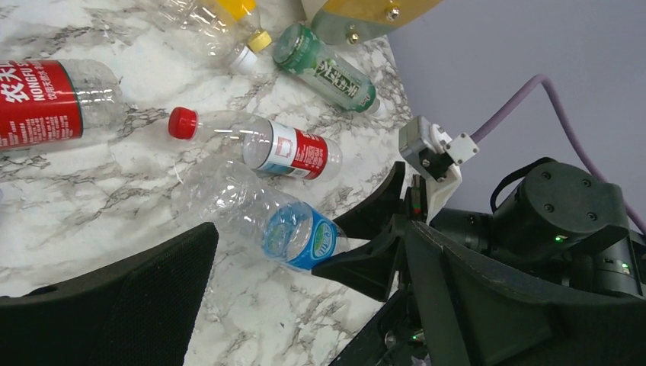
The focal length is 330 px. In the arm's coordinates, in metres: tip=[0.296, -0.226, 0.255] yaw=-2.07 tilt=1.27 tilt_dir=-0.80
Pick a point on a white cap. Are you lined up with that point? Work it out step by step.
White cap: pixel (243, 64)
Going straight down, the gripper lands at: (140, 257)
Offset right in the picture ≈ 0.071 m
Offset up in the picture ≈ 0.230 m
Picture right, in the arm's axes = (cos(yaw), sin(yaw)) = (cos(-2.07), sin(-2.07)) = (-0.479, -0.878)
Picture up, in the arm's axes = (-sin(yaw), cos(yaw)) = (0.878, -0.479)
Move = offset right × picture right + offset up × picture up = 0.071 × (-0.479, -0.878) + 0.230 × (0.878, -0.479) = (0.168, -0.173) m
Goal = tip + move = (0.296, -0.226) + (0.168, -0.173) = (0.464, -0.399) m
Length of the move = √(0.168² + (-0.173)²) = 0.241 m
Lined up (within 0.02 m)? 0.241 ≥ 0.02, so no
